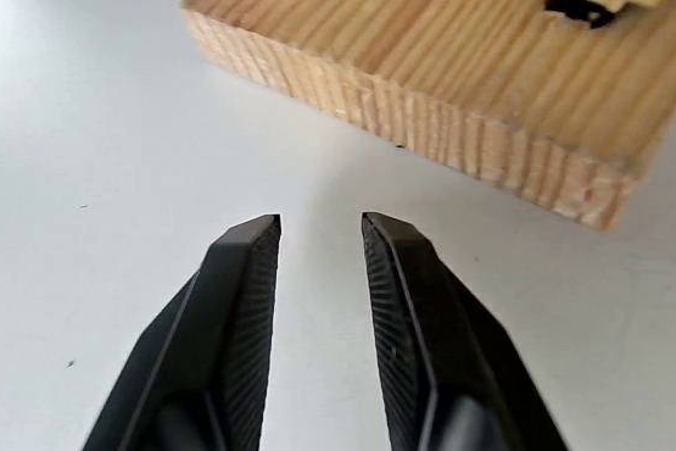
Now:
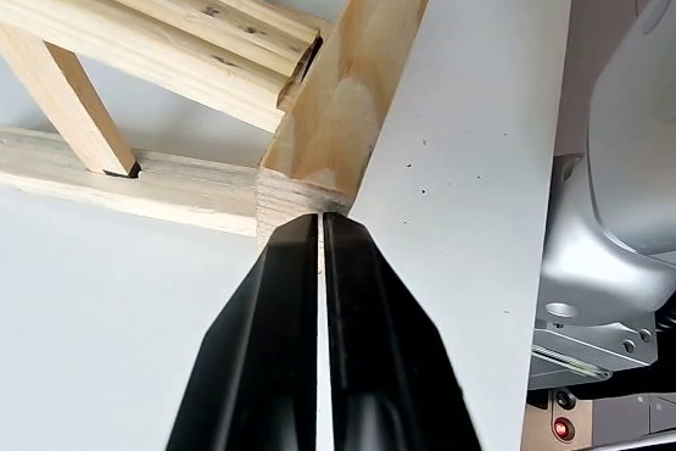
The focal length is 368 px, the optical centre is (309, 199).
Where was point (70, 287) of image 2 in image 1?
[244, 163]
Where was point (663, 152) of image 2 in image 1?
out of view
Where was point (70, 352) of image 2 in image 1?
hidden
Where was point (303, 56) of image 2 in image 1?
moved
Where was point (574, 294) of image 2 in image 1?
out of view
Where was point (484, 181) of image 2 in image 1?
out of view
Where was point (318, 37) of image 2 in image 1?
moved
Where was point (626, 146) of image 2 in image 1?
out of view
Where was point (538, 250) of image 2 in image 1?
out of view
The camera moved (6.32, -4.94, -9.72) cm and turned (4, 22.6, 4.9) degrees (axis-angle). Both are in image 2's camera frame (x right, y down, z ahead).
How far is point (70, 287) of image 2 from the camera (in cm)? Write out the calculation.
In image 1: (244, 163)
Lens distortion: small
Without the rotation = (244, 163) rotated by (-4, -22.6, -4.9) degrees = (72, 199)
Disparity in y = 199 - 287 = -88 px
Pixels from centre = 199 - 199 = 0 px
Depth = (focal length · move down - pixels from centre · move ahead) / disparity = (368 · (-4.94) - 0 · (-9.72)) / (-88) = (-1817.92 - 0) / (-88) = -1817.92 / (-88) = 20.7 cm
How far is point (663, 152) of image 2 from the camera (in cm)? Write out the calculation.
In image 1: out of view, so can't triangulate
Depth ≈ 15.5 cm
